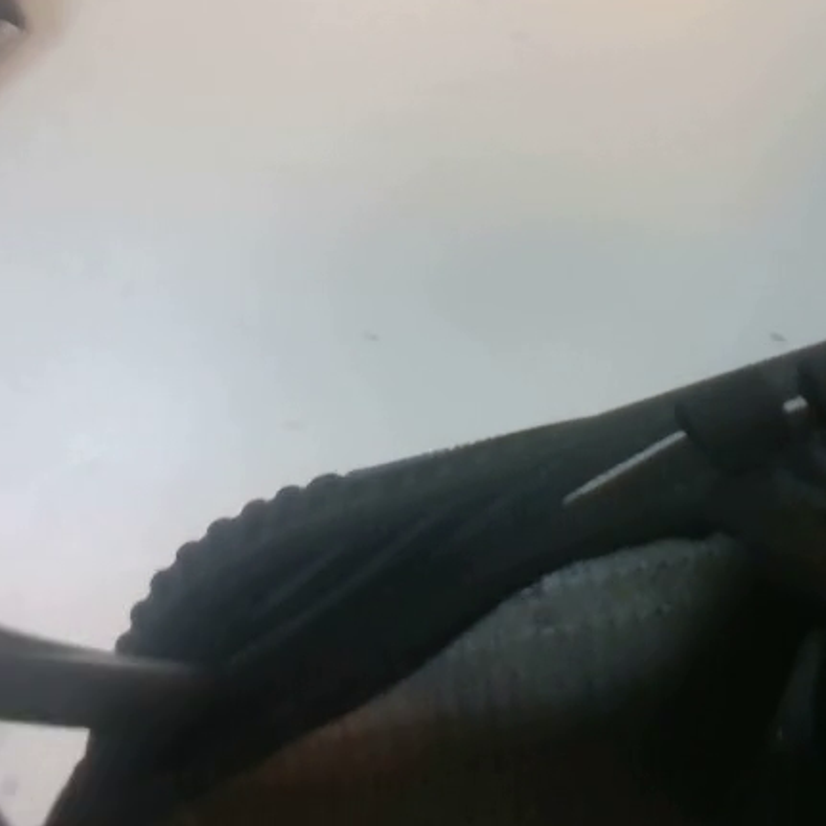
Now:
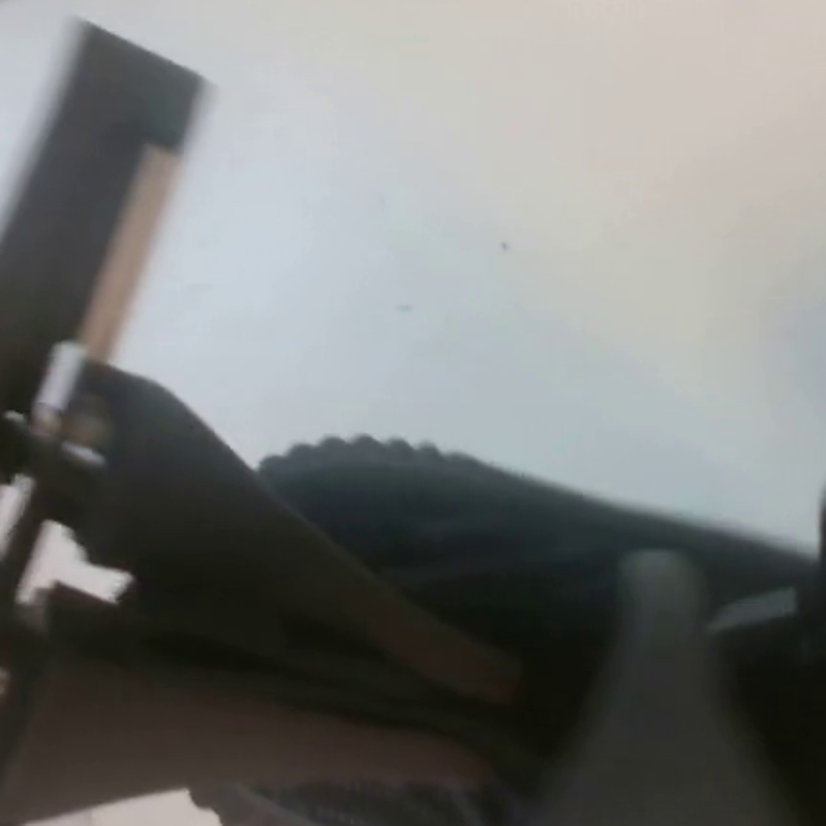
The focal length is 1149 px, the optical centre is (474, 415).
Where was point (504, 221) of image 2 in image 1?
[365, 312]
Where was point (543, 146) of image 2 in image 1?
[379, 229]
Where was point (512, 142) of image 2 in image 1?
[350, 234]
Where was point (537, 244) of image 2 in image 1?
[402, 325]
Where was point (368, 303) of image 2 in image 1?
[260, 432]
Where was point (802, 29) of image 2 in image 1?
[585, 45]
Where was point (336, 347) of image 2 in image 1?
[242, 484]
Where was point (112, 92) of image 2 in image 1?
moved
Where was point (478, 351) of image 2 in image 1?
[377, 447]
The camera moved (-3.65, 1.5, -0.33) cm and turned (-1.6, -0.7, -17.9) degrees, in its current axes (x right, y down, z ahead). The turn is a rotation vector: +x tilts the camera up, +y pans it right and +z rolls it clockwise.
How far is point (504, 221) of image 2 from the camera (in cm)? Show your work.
Match in image 1: (365, 312)
Lens distortion: small
Without the rotation = (365, 312) rotated by (1.6, 0.7, 17.9) degrees = (421, 254)
Parallax in x = 421 − 504 = -83 px
Pixels from centre = 421 − 474 = -53 px
Depth = (focal length × move right − pixels from centre × move ahead) ÷ parallax = (1149 × (-3.65) − (-53) × (-0.33)) ÷ (-83) = (-4193.85 − 17.49) ÷ (-83) = -4211.34 ÷ (-83) = 50.7 cm
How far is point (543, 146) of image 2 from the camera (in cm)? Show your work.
Match in image 1: (379, 229)
Lens distortion: small
Without the rotation = (379, 229) rotated by (1.6, 0.7, 17.9) degrees = (459, 178)
Parallax in x = 459 − 543 = -84 px
Pixels from centre = 459 − 474 = -15 px
Depth = (focal length × move right − pixels from centre × move ahead) ÷ parallax = (1149 × (-3.65) − (-15) × (-0.33)) ÷ (-84) = (-4193.85 − 4.95) ÷ (-84) = -4198.8 ÷ (-84) = 50.0 cm
